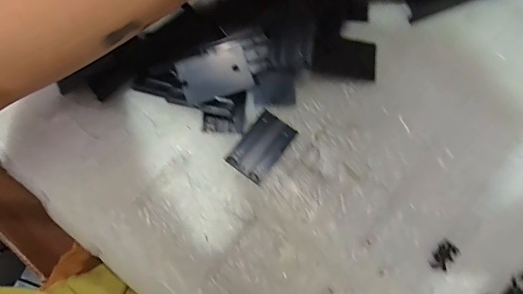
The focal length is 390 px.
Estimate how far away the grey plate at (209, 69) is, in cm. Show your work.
Edges: (182, 87), (249, 63)
Actual size ≈ 5.7 cm
Apparent size = sqrt((249 - 182)^2 + (87 - 63)^2) = 71 px
Distance = focal length * actual size / apparent size = 390 * 5.7 / 71 = 31.3 cm
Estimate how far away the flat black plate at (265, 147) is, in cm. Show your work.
Edges: (281, 121), (240, 172)
Actual size ≈ 5.4 cm
Apparent size = sqrt((281 - 240)^2 + (172 - 121)^2) = 65 px
Distance = focal length * actual size / apparent size = 390 * 5.4 / 65 = 32.4 cm
